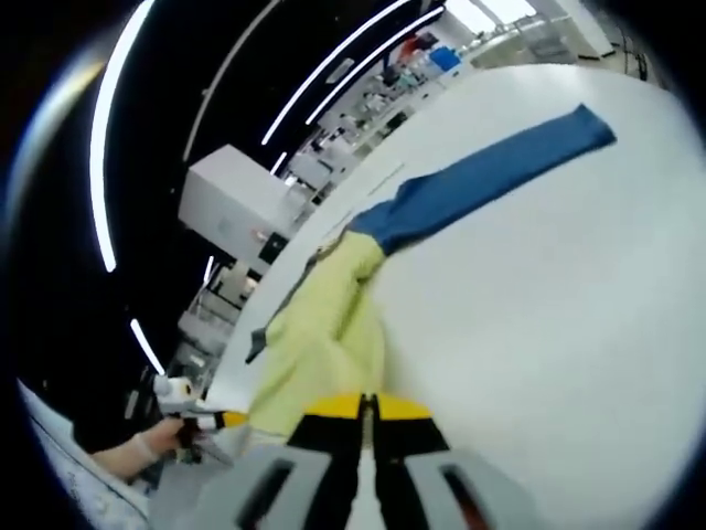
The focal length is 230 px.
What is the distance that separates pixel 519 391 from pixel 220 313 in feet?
21.720

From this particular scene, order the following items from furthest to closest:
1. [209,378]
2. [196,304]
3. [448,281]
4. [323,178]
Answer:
[196,304]
[209,378]
[323,178]
[448,281]

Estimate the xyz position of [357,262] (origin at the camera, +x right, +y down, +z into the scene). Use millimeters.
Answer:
(-8, -26, 295)

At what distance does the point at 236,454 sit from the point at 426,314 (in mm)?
484

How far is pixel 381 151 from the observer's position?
76.2 centimetres

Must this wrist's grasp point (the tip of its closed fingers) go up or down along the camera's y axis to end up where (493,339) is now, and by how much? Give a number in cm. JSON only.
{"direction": "up", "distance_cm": 2.3}

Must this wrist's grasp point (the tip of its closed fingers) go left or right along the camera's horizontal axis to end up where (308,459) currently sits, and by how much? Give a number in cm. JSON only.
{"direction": "left", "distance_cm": 2.8}

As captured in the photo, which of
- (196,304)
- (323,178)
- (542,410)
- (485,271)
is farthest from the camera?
(196,304)

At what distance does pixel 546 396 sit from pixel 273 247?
294.8 cm

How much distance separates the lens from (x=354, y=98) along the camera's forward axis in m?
4.677

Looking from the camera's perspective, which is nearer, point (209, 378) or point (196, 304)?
point (209, 378)

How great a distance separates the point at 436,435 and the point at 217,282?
6.325 m

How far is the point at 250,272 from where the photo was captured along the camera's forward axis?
3.489 metres

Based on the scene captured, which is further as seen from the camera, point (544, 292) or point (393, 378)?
point (393, 378)

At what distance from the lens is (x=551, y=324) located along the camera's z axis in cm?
8.9

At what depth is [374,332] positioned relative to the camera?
0.206 metres

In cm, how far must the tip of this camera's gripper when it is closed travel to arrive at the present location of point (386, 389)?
4.0

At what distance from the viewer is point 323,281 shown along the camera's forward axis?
37.2cm

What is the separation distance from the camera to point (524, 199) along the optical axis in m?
0.136

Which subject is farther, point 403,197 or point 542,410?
point 403,197

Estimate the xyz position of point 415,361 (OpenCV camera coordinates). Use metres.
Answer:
(0.036, 0.055, 0.153)

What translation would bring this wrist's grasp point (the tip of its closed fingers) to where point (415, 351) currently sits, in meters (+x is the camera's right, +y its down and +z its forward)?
(0.025, -0.007, 0.029)

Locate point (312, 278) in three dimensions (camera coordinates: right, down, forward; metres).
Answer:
(-0.099, -0.008, 0.439)

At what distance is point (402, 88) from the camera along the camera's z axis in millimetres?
4138

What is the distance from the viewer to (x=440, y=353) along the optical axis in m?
0.139

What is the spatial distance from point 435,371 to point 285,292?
58.3cm

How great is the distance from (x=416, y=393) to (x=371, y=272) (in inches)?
6.68
